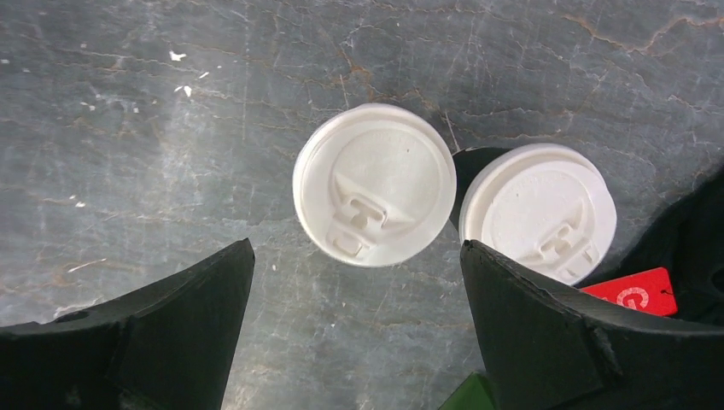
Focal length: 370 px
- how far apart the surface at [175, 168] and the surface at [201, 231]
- 5.5 cm
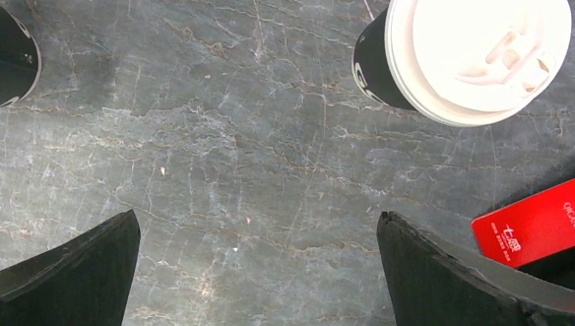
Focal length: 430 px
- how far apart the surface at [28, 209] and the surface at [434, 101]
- 27.6 cm
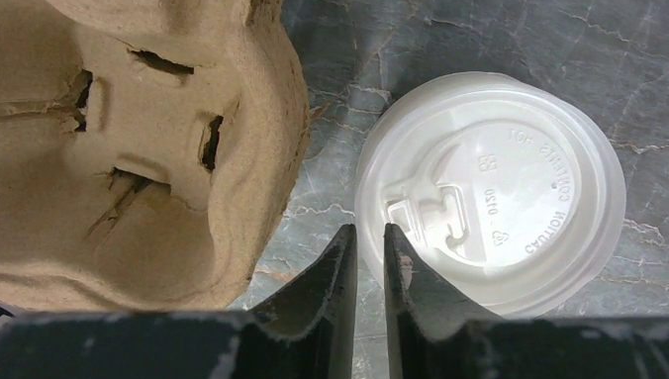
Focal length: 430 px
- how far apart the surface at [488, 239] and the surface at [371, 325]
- 10.7 cm
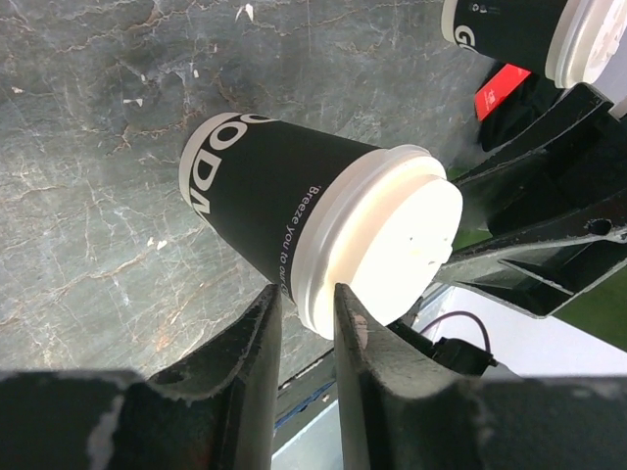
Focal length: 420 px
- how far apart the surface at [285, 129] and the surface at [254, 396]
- 14.3 cm
